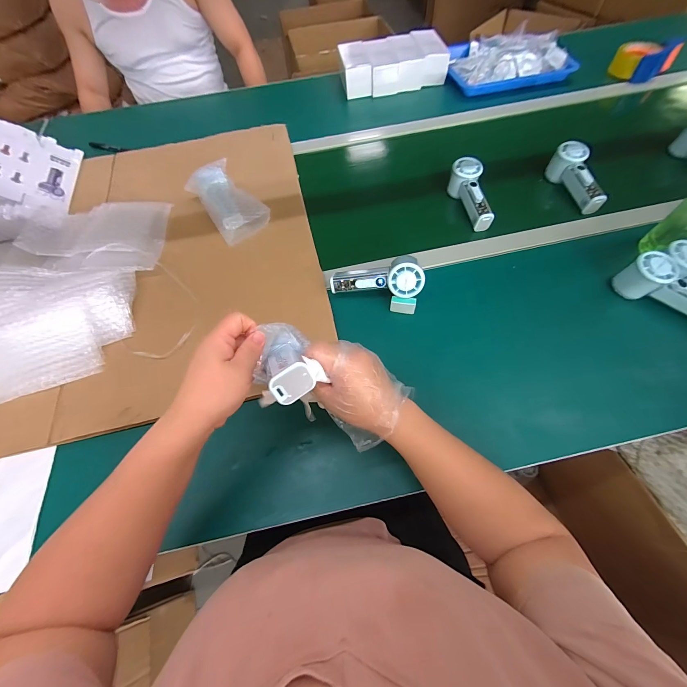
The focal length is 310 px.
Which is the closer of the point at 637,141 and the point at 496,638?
the point at 496,638

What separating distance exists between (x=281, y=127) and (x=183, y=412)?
0.800m

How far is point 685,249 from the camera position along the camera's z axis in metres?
0.472

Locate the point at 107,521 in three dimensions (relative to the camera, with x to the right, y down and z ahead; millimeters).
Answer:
(-194, 147, 254)

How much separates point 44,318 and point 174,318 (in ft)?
0.574

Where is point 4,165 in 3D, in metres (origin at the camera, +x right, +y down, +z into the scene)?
(-0.707, -0.372, 0.643)

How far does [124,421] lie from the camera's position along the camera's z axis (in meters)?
0.450

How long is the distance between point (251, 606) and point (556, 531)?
0.299 m

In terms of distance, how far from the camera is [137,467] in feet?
0.886

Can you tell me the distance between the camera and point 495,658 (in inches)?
7.72

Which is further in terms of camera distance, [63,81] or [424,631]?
[63,81]

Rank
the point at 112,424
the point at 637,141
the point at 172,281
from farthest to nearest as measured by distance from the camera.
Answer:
1. the point at 637,141
2. the point at 172,281
3. the point at 112,424

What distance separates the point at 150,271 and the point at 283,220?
0.894ft

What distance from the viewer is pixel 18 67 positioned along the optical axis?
1452 mm

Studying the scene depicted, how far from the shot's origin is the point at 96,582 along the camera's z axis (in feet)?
0.781

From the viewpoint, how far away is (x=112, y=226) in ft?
2.093

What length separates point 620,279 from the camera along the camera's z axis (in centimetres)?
51.0

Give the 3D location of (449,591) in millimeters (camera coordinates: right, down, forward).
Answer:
(84, 196, 243)

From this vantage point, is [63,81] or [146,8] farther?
[63,81]

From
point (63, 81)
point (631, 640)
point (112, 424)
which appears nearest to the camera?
point (631, 640)

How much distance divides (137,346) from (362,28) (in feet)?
5.944

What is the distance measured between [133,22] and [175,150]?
546 millimetres

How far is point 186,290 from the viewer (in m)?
0.563
